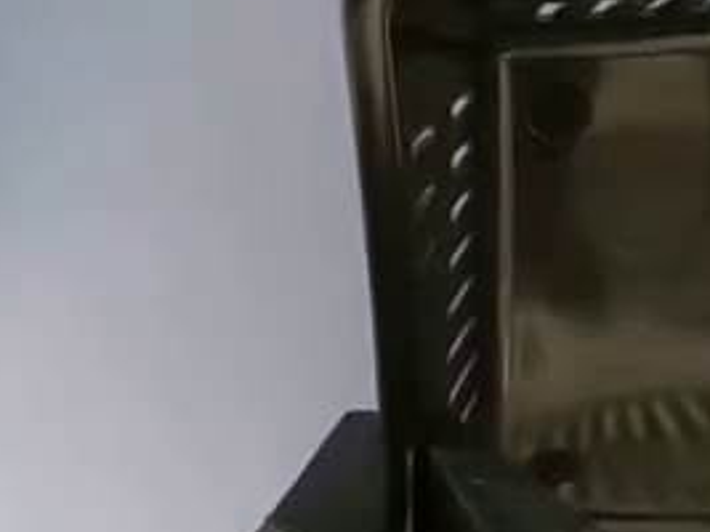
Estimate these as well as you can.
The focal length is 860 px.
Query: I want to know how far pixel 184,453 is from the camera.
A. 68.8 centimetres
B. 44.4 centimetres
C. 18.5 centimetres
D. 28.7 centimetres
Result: C
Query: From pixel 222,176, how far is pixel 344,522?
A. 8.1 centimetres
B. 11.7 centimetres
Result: B
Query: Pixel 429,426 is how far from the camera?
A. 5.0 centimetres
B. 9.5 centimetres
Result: B
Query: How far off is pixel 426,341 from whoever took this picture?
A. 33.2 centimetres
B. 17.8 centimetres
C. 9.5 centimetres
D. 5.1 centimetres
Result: C
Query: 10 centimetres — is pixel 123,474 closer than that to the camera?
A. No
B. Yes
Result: A
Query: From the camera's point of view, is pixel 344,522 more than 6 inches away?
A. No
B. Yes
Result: A
